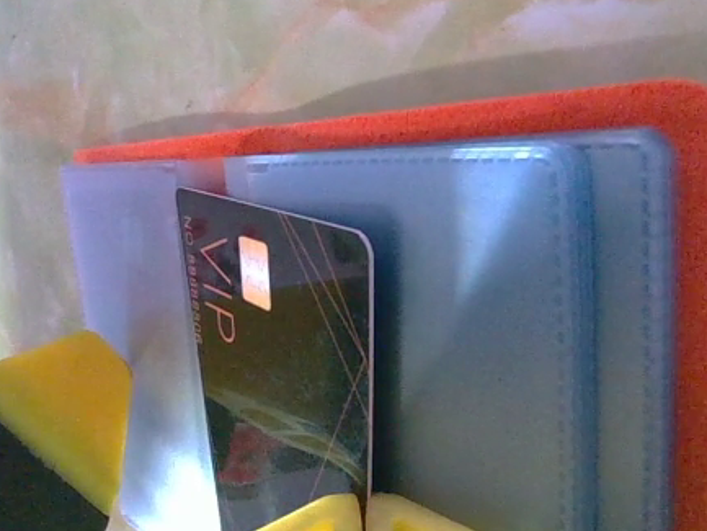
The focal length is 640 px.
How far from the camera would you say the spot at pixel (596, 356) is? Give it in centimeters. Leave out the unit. 7.4
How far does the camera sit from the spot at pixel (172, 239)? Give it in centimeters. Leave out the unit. 12.7
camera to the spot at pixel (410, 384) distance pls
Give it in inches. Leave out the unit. 3.6
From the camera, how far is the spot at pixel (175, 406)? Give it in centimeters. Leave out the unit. 14.3
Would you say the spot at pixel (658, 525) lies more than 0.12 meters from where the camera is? Nope.
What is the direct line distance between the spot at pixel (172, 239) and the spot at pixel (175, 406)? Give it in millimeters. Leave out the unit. 41
